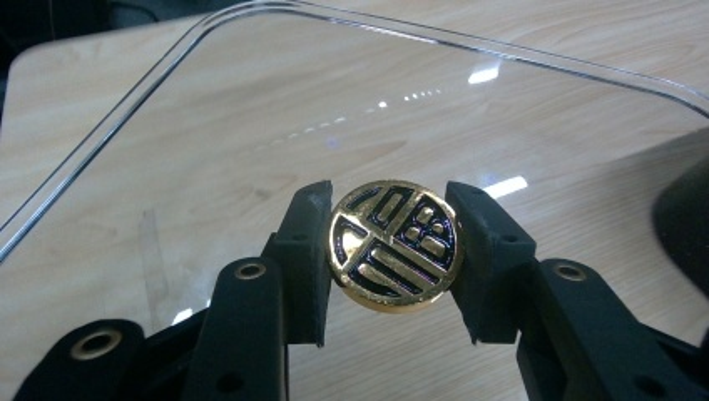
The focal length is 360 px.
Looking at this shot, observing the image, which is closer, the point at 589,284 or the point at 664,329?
the point at 589,284

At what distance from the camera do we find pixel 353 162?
219 millimetres

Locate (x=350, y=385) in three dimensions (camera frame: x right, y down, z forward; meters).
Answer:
(-0.001, 0.079, 0.153)

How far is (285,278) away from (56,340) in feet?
0.499

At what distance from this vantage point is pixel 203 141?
227 millimetres

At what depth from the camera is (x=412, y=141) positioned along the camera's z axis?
231mm

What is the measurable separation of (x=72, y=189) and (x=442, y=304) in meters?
0.213

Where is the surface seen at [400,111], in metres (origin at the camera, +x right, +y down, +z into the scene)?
(0.032, -0.060, 0.246)

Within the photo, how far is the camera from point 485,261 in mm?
77

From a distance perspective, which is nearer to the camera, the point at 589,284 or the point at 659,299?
the point at 589,284

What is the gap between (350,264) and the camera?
3.42 inches

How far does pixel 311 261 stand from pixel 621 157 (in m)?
0.236

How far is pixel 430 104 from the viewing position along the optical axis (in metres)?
0.250

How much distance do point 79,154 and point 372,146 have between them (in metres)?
0.180

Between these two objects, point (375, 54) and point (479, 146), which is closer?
point (479, 146)

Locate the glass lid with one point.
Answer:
[251, 107]

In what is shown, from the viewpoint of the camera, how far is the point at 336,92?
0.255 m

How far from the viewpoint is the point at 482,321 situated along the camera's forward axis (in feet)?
0.256
